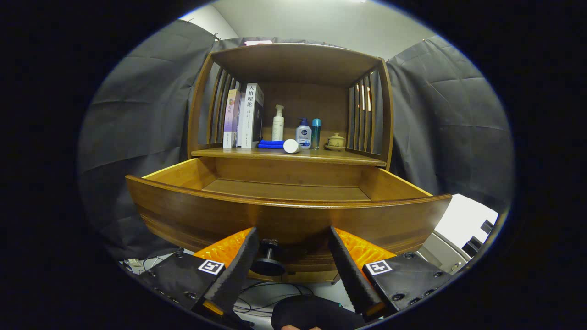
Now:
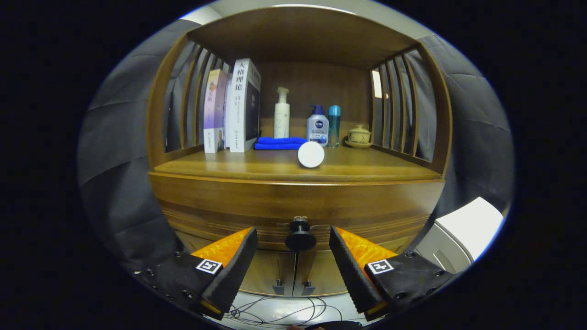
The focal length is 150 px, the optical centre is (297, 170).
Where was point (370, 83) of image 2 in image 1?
[348, 98]
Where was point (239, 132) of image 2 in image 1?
[248, 135]
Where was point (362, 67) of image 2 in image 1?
[342, 86]
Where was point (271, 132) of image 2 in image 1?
[270, 137]
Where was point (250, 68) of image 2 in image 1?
[257, 90]
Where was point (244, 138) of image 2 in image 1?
[251, 139]
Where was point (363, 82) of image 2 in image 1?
[343, 98]
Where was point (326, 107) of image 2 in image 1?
[310, 119]
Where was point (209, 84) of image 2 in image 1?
[229, 100]
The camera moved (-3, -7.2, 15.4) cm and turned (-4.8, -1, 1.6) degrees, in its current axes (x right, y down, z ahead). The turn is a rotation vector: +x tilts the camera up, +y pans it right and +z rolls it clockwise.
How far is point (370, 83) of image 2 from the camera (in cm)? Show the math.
Same point in image 1: (348, 98)
Lens distortion: too large to triangulate
Depth ~ 42.1 cm
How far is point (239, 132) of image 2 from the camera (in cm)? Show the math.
Same point in image 1: (248, 135)
Lens distortion: too large to triangulate
Depth ~ 29.9 cm
